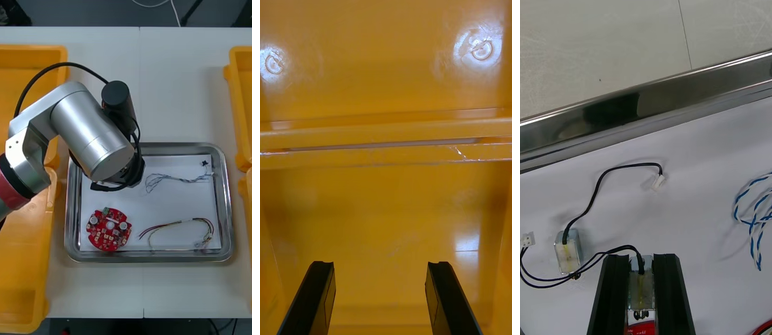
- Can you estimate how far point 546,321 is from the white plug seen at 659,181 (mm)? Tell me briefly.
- Roughly 113 mm.
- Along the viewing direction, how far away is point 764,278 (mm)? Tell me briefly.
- That's 160 mm.
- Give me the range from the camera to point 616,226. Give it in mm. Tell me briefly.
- 129 mm or so.
